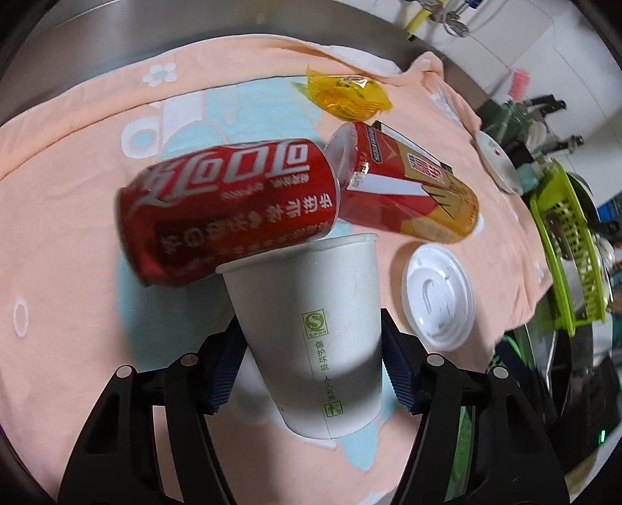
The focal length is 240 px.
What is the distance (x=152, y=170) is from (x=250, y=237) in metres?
0.058

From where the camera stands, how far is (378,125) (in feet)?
0.782

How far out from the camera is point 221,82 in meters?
0.200

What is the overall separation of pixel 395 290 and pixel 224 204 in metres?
0.150

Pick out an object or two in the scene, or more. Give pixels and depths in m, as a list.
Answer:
- white paper cup [311, 330]: 0.075 m
- dented red Coca-Cola can [226, 210]: 0.093 m
- crumpled yellow wrapper [344, 95]: 0.225 m

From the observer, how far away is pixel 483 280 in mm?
244

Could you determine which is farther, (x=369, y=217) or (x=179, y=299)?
(x=369, y=217)

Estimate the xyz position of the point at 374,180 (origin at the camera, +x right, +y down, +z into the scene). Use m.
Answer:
(0.037, -0.043, 0.138)

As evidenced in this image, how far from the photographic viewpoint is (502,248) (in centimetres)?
29.5

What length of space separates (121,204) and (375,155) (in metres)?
0.142

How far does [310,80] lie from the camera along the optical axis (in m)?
0.220

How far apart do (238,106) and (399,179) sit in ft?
0.570

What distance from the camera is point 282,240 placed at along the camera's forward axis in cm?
10.7

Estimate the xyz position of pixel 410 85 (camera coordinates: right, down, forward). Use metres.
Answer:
(0.222, -0.377, 0.416)

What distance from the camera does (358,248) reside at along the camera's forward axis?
80 millimetres

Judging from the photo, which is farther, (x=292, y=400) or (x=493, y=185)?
(x=493, y=185)

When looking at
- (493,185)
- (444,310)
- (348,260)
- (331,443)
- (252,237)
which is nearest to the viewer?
(348,260)

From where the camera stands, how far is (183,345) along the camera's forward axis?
0.386 feet
